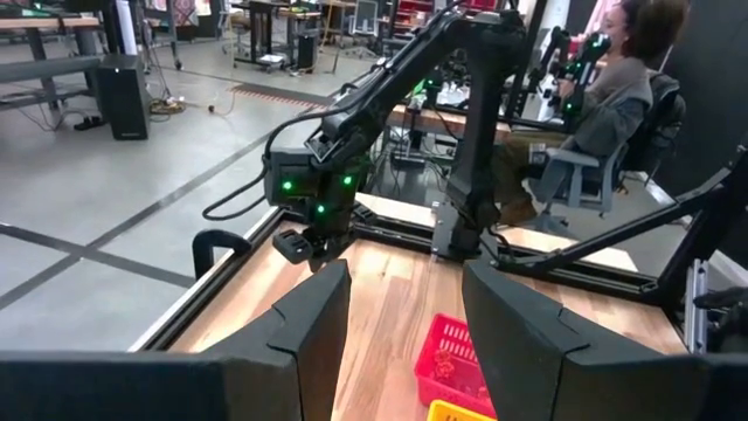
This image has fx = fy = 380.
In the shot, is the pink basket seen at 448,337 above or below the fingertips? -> below
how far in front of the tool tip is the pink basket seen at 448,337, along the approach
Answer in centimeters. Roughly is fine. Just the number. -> 33
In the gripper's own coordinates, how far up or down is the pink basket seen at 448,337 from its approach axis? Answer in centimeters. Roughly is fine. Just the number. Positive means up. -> -28
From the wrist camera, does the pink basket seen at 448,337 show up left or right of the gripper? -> right
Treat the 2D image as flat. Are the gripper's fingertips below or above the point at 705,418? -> above
